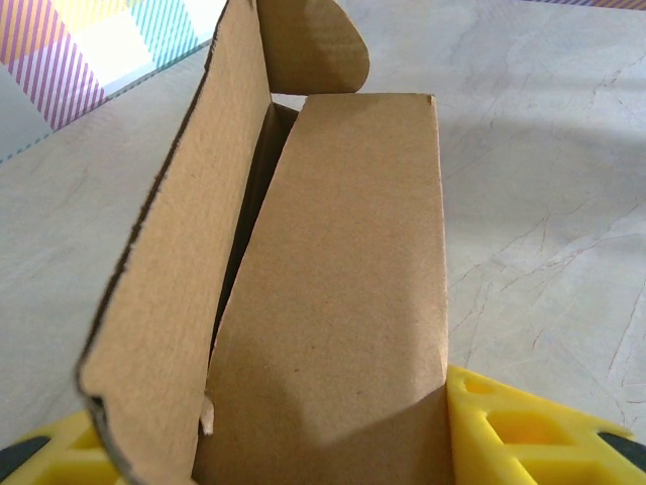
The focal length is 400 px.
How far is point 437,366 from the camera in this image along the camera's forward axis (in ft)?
0.26

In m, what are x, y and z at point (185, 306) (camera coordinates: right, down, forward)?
(-0.021, 0.010, 0.064)

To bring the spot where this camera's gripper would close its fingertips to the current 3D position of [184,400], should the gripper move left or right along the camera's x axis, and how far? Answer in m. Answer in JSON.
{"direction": "left", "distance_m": 0.022}

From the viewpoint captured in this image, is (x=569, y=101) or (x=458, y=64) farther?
(x=458, y=64)

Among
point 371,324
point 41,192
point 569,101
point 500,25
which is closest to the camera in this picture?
point 371,324

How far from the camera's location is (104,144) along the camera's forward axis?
46.2 centimetres

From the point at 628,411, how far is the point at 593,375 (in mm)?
22

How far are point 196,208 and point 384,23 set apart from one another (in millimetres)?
606

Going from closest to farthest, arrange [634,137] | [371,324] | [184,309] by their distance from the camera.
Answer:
1. [184,309]
2. [371,324]
3. [634,137]

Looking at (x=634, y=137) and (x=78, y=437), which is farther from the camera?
(x=634, y=137)

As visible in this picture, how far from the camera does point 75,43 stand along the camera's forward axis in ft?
1.67

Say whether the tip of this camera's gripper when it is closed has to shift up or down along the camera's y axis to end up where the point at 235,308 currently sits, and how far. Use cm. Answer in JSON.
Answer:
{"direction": "up", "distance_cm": 2.1}

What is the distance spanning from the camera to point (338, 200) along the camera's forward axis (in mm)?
108

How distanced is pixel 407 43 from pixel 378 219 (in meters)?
0.50

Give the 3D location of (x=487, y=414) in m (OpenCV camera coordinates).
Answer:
(0.029, 0.030, 0.068)

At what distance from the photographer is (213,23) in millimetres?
646

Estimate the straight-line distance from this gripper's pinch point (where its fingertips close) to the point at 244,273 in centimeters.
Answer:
3.3

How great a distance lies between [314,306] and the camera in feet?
0.28

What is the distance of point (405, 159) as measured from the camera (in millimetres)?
121

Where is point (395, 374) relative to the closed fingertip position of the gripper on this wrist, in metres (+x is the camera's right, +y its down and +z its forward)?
(0.014, -0.010, -0.017)

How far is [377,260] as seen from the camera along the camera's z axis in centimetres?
9.5

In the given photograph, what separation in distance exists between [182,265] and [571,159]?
14.46 inches

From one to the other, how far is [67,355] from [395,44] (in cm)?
50.7

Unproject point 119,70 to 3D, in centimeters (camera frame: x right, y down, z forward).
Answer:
(-28.2, -24.8, 56.1)

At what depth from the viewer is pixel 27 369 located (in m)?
0.27
